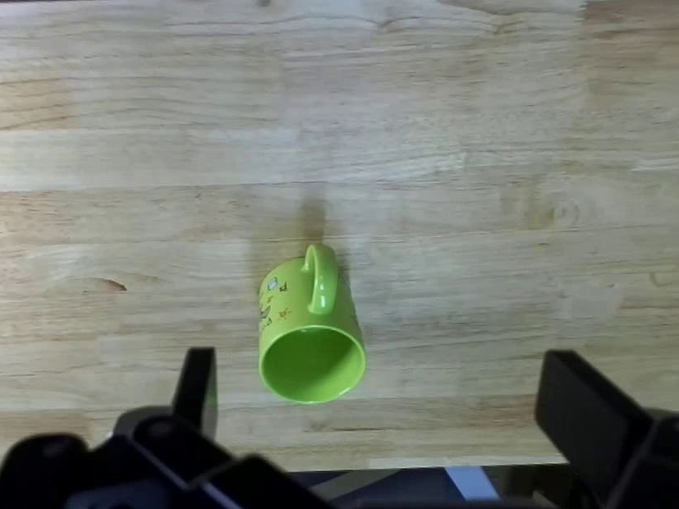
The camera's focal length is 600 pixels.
<question>What's the real length of the mug, longest dimension? Measure in cm. No need to be exact. Return JSON.</question>
<answer>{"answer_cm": 12}</answer>
<question>For a 17 cm opening, is the mug narrow enough? Return JSON.</question>
<answer>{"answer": true}</answer>
<question>Guess how far the mug is from the lens. Measure in cm. No need to be exact. Return JSON.</question>
<answer>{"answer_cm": 55}</answer>
